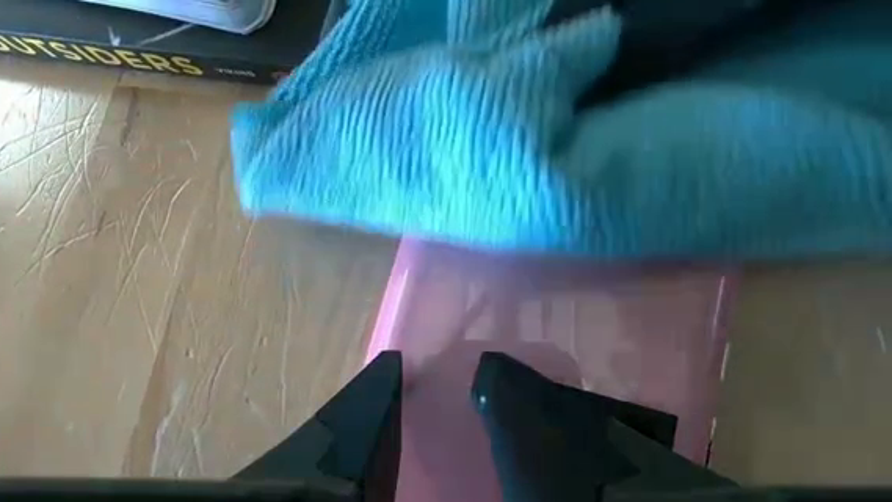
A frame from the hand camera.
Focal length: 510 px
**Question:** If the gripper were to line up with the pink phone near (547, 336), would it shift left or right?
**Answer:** right

